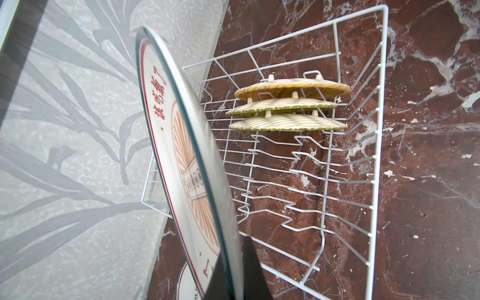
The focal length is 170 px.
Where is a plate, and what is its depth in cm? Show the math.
Pixel: (280, 88)
Endpoints: (241, 88), (347, 85)
Span in pixels = √((347 - 241)² + (88 - 85)²) = 106 px
True span ≈ 13.9 cm
Distance = focal length × true span / span in pixels = 170 × 13.9 / 106 = 22.3 cm
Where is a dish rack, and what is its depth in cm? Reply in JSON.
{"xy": [329, 164], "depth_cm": 29.7}
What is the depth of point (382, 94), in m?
0.192
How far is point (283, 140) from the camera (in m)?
0.366
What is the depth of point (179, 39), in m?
0.514
